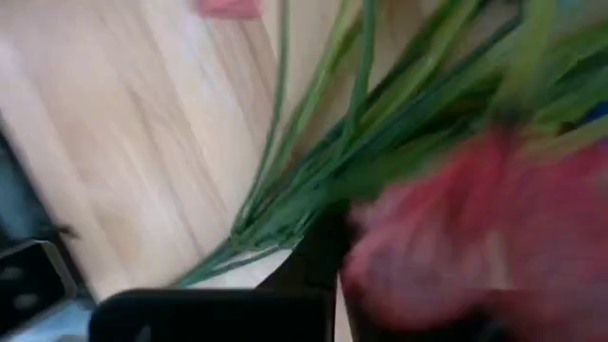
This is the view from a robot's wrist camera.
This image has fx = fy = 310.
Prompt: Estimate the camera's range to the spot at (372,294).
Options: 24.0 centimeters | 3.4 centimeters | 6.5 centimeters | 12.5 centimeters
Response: 6.5 centimeters

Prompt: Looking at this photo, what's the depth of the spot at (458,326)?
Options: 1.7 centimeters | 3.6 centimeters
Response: 3.6 centimeters

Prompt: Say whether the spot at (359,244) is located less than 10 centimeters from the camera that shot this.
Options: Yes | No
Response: Yes

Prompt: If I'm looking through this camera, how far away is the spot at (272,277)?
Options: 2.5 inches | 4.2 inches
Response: 2.5 inches

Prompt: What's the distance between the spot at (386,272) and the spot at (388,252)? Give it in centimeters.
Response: 1.0 centimeters

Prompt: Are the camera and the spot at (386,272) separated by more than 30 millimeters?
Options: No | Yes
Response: Yes

